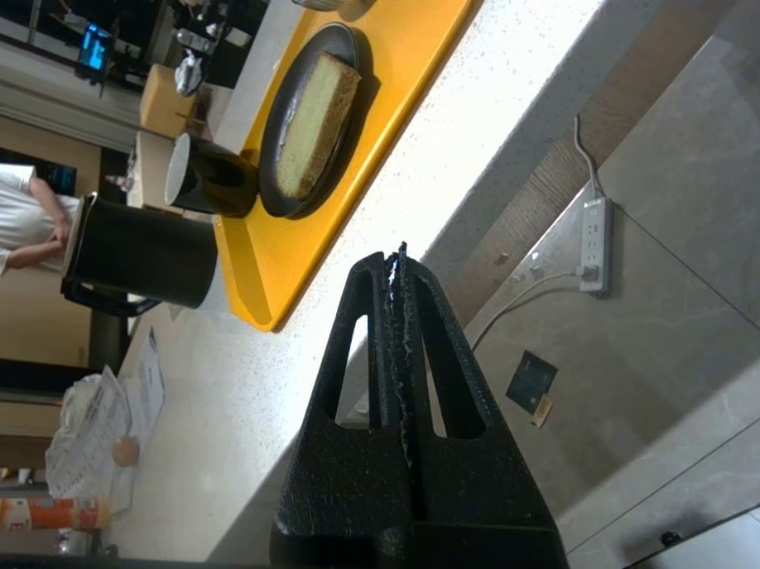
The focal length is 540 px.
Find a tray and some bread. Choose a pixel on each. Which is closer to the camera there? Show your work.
Tray: pixel (271, 246), depth ≈ 61.2 cm
Bread: pixel (325, 100), depth ≈ 47.4 cm
Depths: 47.4 < 61.2
Closer: bread
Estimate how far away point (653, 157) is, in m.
1.126
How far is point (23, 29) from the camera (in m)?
4.072
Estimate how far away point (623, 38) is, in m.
0.307
